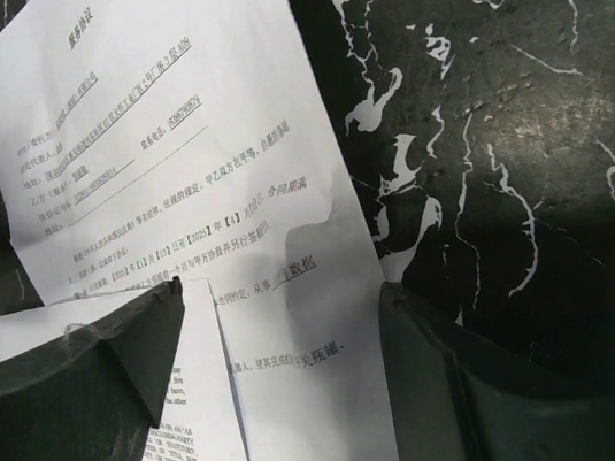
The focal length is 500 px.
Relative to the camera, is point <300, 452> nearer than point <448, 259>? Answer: No
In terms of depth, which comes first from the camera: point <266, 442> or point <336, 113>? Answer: Point <336, 113>
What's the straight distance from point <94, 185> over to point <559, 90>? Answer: 19.0 centimetres
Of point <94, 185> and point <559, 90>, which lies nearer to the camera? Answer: Point <559, 90>
